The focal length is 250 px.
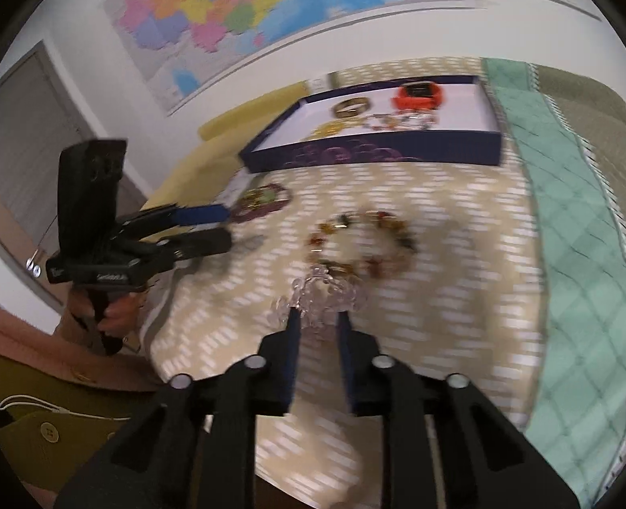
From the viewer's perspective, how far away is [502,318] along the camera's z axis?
9.5 cm

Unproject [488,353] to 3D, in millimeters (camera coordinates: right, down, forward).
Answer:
(84, 47, 89)

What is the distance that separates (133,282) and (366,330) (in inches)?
5.45

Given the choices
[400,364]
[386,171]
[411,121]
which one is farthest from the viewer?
[411,121]

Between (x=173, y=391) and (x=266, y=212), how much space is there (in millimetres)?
196

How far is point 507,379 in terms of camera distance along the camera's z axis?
0.248ft

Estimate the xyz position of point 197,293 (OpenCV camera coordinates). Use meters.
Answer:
(-0.098, 0.033, 0.191)

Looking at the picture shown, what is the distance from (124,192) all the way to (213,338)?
155.2cm

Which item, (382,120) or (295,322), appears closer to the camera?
(295,322)

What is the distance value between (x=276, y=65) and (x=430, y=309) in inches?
21.93

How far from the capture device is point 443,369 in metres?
0.096

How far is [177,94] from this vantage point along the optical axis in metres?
0.580

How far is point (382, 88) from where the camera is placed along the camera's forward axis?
299 mm

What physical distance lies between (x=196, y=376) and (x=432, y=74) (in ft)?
1.660

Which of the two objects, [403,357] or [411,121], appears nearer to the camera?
[403,357]

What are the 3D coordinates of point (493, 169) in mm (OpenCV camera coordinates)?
(146, -69, 152)

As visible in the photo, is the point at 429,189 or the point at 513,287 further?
the point at 429,189

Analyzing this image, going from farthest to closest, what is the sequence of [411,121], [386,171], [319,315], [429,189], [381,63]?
[381,63], [411,121], [386,171], [429,189], [319,315]

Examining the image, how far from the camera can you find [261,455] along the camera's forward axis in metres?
0.101

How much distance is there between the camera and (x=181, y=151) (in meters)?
0.836

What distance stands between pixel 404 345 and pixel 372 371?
0.152ft

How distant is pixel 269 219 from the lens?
228mm

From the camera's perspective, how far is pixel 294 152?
0.821 feet
